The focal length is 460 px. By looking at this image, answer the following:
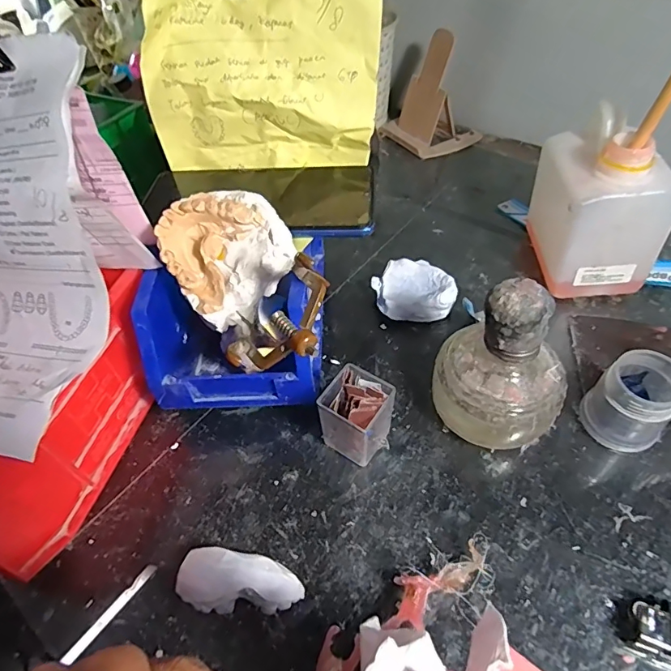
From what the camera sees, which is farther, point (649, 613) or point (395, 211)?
point (395, 211)

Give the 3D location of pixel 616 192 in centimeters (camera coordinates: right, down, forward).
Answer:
(17.9, -9.1, 29.5)

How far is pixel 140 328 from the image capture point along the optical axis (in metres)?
0.264

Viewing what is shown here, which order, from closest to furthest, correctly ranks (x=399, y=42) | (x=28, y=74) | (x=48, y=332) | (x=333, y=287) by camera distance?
(x=28, y=74)
(x=48, y=332)
(x=333, y=287)
(x=399, y=42)

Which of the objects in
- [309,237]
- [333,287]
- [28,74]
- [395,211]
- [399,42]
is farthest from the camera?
[399,42]

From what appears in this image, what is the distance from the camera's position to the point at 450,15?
1.639 feet

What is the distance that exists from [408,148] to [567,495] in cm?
40.0

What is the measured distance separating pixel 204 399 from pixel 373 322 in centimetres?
14.2

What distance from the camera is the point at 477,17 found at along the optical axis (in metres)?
0.488

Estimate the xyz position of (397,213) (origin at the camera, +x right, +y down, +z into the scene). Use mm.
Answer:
(60, -118, 446)

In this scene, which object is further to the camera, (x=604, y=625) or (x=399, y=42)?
(x=399, y=42)

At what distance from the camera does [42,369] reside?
23.5cm

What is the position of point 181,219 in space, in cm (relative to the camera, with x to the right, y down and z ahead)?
(-9.0, -6.8, 27.1)

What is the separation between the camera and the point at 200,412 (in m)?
0.322

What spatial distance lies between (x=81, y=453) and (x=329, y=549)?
154 millimetres

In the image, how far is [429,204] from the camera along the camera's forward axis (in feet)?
1.494

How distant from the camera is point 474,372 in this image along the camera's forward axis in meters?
0.268

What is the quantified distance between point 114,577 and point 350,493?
0.138 meters

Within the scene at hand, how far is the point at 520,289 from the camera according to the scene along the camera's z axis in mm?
234

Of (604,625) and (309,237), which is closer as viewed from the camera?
(604,625)

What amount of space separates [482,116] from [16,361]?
522mm

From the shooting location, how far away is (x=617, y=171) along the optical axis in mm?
293

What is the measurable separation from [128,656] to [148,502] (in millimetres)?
188
